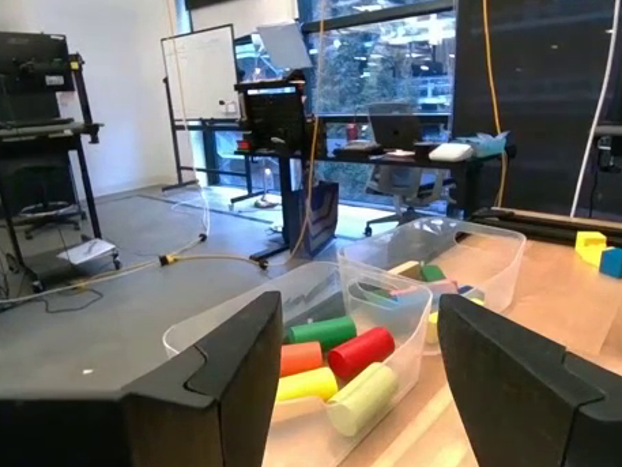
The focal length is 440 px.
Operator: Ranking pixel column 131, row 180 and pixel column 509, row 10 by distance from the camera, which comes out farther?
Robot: pixel column 131, row 180
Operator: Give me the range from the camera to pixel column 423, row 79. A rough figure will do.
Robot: 326 cm
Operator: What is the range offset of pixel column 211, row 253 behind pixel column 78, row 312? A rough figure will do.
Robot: 78 cm
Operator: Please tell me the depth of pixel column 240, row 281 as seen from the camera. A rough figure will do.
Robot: 273 cm
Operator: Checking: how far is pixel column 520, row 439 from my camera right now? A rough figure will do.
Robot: 7 cm
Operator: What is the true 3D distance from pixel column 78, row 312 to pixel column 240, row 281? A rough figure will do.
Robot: 92 cm
